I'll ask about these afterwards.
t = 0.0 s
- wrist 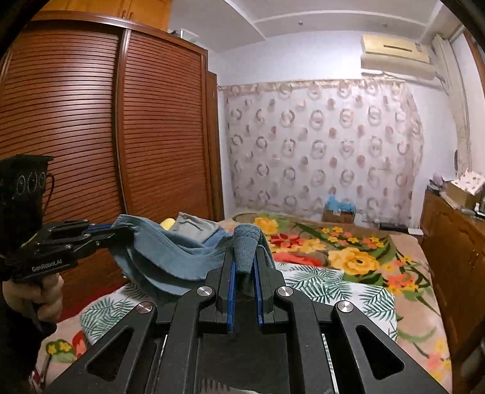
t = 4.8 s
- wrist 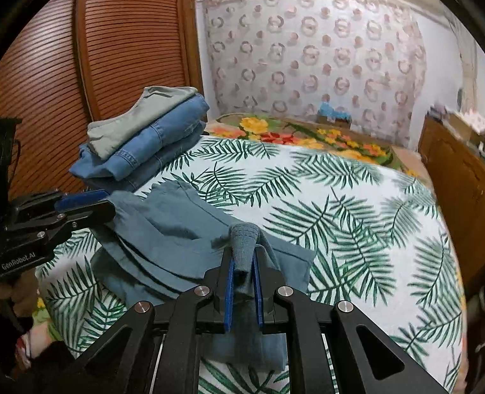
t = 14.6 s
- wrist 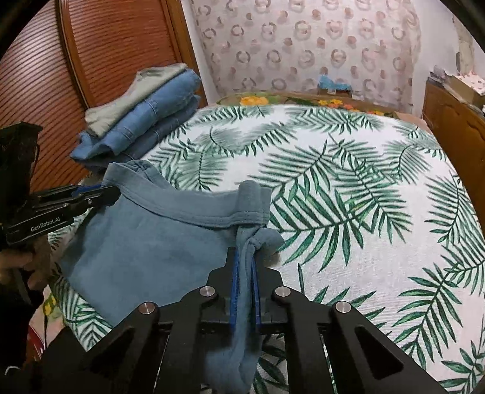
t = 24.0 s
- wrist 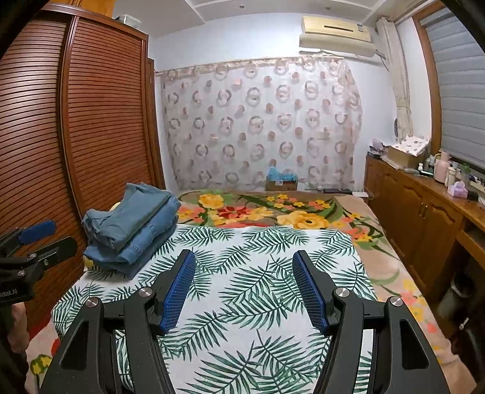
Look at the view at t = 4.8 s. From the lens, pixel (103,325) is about 13.1 cm away.
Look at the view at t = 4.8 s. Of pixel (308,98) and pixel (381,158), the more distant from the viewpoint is pixel (308,98).
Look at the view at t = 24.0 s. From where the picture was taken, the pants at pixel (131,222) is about 38.7 cm away.
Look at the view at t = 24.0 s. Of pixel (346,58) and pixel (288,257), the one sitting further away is pixel (346,58).
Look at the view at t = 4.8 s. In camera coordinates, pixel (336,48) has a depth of 131.2 cm.
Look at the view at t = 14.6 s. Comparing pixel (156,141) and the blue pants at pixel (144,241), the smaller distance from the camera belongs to the blue pants at pixel (144,241).
